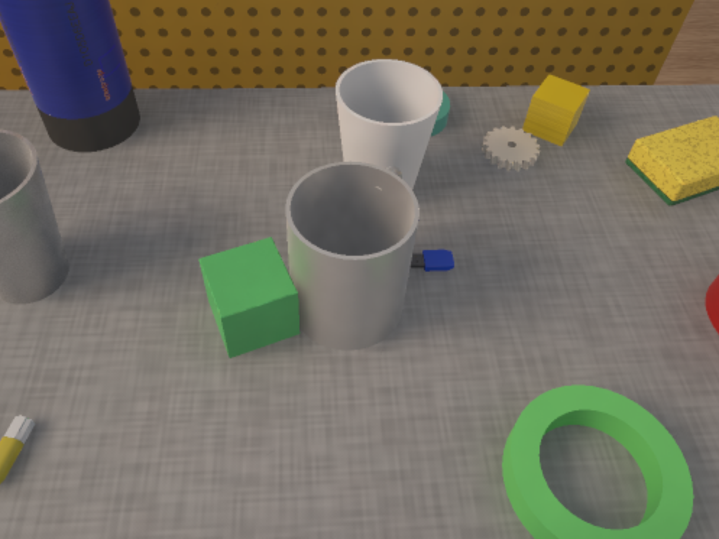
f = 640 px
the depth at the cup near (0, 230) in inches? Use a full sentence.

Looking through the camera, the cup near (0, 230) is about 16.3 in away.

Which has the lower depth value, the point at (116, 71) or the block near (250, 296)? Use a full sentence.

Of the two, the point at (116, 71) and the block near (250, 296), the one nearest the camera is the block near (250, 296).

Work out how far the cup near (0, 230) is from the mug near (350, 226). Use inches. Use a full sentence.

The mug near (350, 226) lies at a distance from the cup near (0, 230) of about 9.6 in.

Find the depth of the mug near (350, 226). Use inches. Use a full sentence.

Relative to the camera, the mug near (350, 226) sits at a depth of 19.5 in.

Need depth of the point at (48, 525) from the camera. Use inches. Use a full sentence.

Relative to the camera, the point at (48, 525) sits at a depth of 15.5 in.

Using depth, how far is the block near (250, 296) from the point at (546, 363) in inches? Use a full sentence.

The direct distance between the block near (250, 296) and the point at (546, 363) works out to 8.8 in.

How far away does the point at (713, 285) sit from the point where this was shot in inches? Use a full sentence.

The estimated depth of the point at (713, 285) from the camera is 20.3 in.

